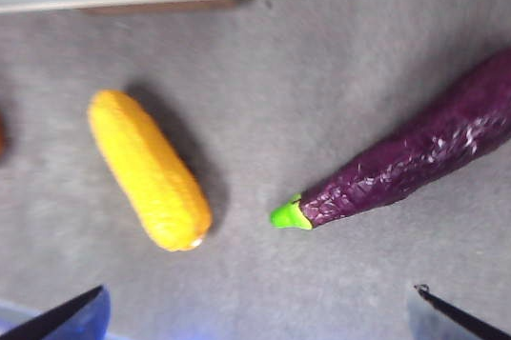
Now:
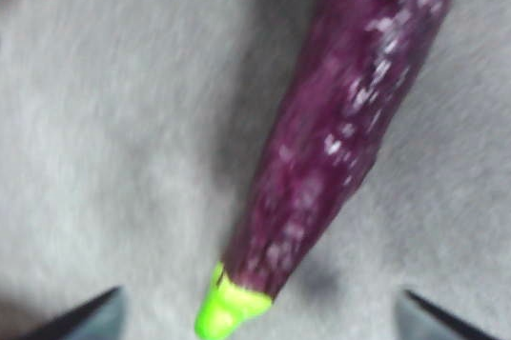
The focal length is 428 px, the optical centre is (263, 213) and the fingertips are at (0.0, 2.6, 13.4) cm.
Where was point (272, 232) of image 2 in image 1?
[333, 195]
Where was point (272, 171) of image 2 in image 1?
[348, 171]
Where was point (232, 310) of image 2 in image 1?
[291, 218]
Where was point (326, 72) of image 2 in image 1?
[403, 144]
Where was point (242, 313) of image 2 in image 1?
[295, 223]
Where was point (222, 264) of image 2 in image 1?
[301, 195]
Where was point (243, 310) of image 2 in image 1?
[296, 222]
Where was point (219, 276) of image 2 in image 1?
[296, 200]
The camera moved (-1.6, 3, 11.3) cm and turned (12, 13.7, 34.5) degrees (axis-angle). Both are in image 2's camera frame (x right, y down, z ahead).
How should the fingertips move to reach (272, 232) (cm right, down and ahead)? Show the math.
Match in image 1: (333, 195)
Lens distortion: small
Corrected for the turn = (333, 195) rotated by (-12, -13.7, -34.5) degrees = (240, 274)
Disparity in y = 274 - 232 = 42 px
Pixels from centre = 274 - 213 = 61 px
Depth = (focal length * move down - pixels from centre * move ahead) / disparity = (428 * 3 - 61 * 11.3) / 42 = (1284 - 689.3) / 42 = 594.7 / 42 = 14.2 cm
Right of the camera = (x - centre x) * depth / focal length = (272 - 263) * 14.2 / 428 = 0.3 cm
Down from the camera = (y - centre y) * depth / focal length = (232 - 213) * 14.2 / 428 = 0.6 cm
From the fingertips = (right, down, depth) - fingertips = (0.3, 0.6, 14.2) - (0.0, 2.6, 13.4) = (0.3, -2.0, 0.8) cm
If I closed now, would that point be between the fingertips? maybe
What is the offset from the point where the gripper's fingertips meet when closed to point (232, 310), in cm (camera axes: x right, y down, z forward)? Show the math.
Match in image 1: (291, 218)
Lens distortion: small, but the shift is too small to rely on once the turn is undone
Estimated depth ~ 14.4 cm
Right of the camera = (x - centre x) * depth / focal length = (232 - 263) * 14.4 / 428 = -1.0 cm
Down from the camera = (y - centre y) * depth / focal length = (310 - 213) * 14.4 / 428 = 3.3 cm
From the fingertips = (right, down, depth) - fingertips = (-1.0, 3.3, 14.4) - (0.0, 2.6, 13.4) = (-1.0, 0.7, 1.0) cm
If I closed now, would that point be between the fingertips? maybe
